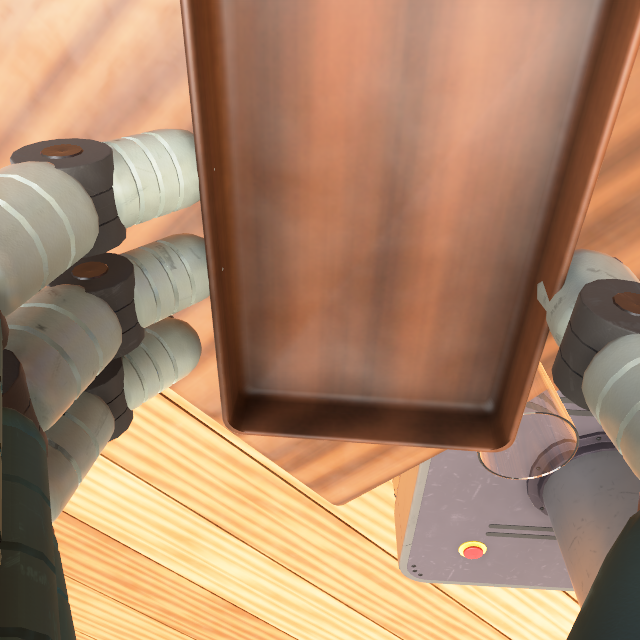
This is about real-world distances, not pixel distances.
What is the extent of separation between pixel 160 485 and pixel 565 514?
92.7 centimetres

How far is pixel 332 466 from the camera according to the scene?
60.6 centimetres

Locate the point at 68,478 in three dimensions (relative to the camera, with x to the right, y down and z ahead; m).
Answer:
(-0.074, 0.047, 0.164)

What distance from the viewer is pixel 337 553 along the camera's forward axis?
146.6 centimetres

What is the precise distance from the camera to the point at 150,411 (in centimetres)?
118.7

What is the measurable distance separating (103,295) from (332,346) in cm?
10.0

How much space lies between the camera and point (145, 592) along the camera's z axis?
1618mm

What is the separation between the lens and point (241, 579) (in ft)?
5.110

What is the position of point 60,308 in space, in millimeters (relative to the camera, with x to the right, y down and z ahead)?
(-72, -3, 153)

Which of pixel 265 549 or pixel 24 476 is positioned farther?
pixel 265 549

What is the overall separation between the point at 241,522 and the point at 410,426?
1.278 metres

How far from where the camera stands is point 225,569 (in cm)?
153.1

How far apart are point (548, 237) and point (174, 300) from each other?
130 millimetres

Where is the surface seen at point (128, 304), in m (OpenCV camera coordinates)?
(-0.059, -0.005, 0.172)

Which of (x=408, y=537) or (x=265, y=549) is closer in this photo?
(x=408, y=537)

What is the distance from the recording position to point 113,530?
1444 millimetres

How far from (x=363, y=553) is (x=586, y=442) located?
0.848m

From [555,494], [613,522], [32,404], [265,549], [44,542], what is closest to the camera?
[44,542]

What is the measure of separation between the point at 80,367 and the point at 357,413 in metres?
0.126

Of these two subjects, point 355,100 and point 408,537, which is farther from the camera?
point 408,537

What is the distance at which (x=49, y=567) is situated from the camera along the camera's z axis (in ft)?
0.342

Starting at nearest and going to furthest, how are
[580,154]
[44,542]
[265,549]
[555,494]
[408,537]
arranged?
[44,542]
[580,154]
[555,494]
[408,537]
[265,549]

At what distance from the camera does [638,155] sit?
0.399 metres
